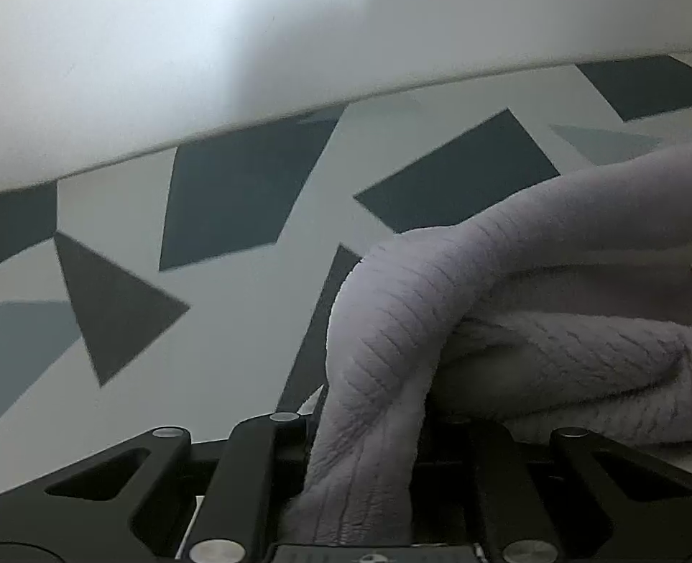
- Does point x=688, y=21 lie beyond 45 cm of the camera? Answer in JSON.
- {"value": false}
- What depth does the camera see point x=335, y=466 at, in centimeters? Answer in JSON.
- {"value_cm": 9.0}
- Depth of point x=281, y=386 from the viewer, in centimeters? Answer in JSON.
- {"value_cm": 19.2}
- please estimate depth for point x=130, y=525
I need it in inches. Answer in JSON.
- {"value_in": 2.6}
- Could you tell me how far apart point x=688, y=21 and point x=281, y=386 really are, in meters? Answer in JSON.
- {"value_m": 0.345}
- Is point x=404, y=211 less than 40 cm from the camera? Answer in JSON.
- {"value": true}
